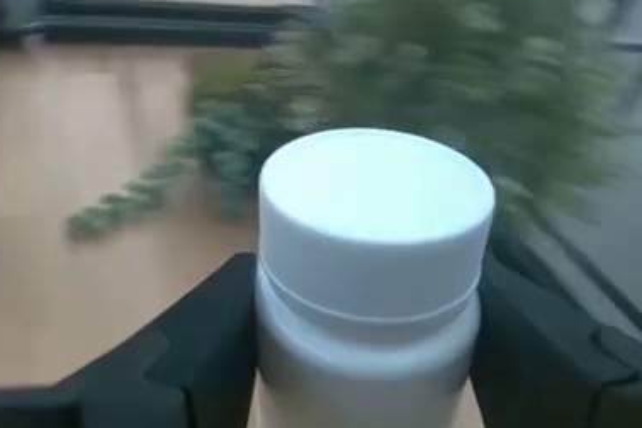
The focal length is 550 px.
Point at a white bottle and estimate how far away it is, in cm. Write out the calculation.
Pixel: (376, 196)
Opposite edges: (259, 313), (478, 321)
Size in pixels = √((478 - 259)² + (321 - 313)²) = 219 px
Physical size ≈ 3.5 cm
Distance = focal length · physical size / size in pixels = 550 · 3.5 / 219 = 8.8 cm
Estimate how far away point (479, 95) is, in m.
0.232
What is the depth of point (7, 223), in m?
0.343
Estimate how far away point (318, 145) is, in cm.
9.5
